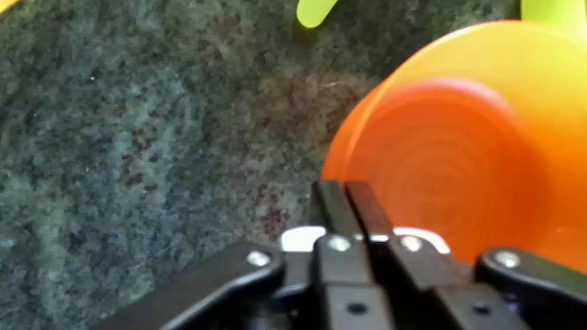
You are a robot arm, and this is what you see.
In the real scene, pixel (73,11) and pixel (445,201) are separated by 6 inches, point to point.
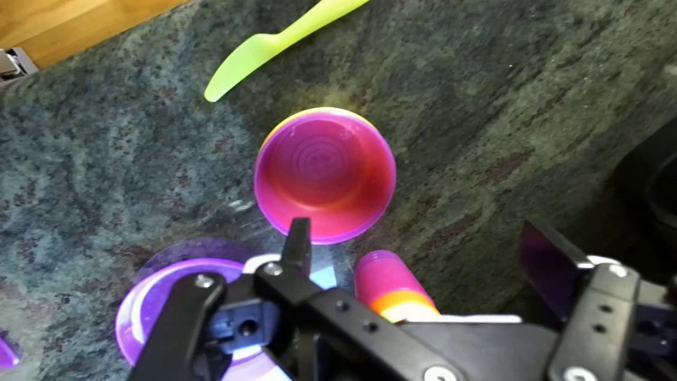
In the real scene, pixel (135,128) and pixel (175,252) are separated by 5 inches, point to point.
